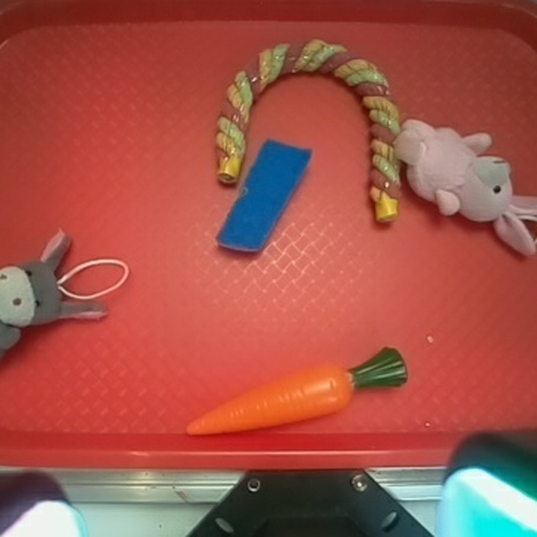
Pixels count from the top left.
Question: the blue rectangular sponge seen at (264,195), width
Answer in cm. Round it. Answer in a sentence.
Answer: The estimated width of the blue rectangular sponge seen at (264,195) is 3 cm.

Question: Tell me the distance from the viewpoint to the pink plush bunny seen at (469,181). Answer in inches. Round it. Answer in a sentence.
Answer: The depth of the pink plush bunny seen at (469,181) is 11 in.

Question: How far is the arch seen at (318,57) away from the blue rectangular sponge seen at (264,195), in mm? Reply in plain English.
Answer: Straight-line distance, the arch seen at (318,57) to the blue rectangular sponge seen at (264,195): 101 mm.

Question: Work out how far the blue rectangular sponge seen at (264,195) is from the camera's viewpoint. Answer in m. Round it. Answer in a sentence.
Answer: The camera sees the blue rectangular sponge seen at (264,195) at a depth of 0.28 m.

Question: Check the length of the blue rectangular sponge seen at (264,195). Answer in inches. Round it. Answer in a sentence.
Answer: The object referred to as the blue rectangular sponge seen at (264,195) is roughly 3 in long.

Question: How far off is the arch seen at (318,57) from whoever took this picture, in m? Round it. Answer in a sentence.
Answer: Looking through the camera, the arch seen at (318,57) is about 0.30 m away.

